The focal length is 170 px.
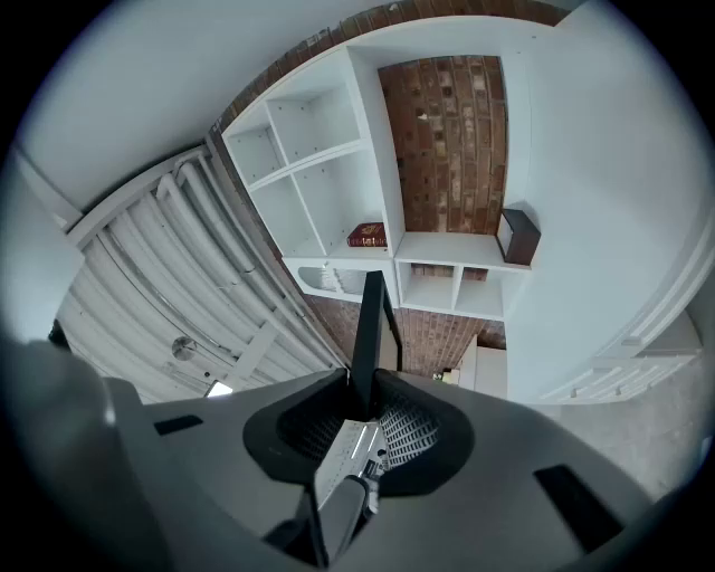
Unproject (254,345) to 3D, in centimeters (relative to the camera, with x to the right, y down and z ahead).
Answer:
(-120.2, 68.0, 166.4)

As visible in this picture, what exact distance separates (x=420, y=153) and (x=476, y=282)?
66.8cm

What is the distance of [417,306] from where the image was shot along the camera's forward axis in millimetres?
783

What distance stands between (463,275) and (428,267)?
0.687ft

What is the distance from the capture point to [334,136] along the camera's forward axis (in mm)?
569

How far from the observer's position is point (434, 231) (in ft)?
2.582

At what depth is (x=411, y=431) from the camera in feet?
0.206

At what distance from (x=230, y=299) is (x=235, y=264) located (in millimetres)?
468

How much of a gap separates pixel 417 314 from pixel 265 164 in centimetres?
141.5

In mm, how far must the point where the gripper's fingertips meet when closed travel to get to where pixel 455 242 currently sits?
682

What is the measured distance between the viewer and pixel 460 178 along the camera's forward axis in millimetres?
566

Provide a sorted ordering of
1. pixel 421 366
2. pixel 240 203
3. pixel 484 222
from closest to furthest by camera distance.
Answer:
pixel 484 222 < pixel 240 203 < pixel 421 366

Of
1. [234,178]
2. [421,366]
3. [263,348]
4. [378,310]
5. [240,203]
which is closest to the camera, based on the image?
[378,310]

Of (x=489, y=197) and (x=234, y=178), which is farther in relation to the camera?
(x=234, y=178)

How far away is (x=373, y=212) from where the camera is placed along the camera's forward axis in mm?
779

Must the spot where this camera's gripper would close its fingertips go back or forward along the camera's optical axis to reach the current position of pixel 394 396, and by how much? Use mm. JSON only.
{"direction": "back", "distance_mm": 27}

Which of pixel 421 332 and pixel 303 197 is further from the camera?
pixel 421 332

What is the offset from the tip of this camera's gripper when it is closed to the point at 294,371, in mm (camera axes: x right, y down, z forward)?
(-1056, 1329, 2334)

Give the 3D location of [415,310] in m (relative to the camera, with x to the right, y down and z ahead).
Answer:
(0.430, 0.192, 1.284)

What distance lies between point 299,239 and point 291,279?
0.883 m

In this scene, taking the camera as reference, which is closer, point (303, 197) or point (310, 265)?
point (303, 197)

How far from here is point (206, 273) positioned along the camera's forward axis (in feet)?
4.135

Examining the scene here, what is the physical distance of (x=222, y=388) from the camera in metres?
1.336

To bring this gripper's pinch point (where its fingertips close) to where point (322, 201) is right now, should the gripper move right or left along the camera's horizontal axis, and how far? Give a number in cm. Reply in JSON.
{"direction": "left", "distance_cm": 16.1}

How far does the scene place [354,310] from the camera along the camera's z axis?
1.655 meters

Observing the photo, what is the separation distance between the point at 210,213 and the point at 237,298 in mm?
953

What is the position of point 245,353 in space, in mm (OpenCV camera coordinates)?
(-1286, 758, 1593)
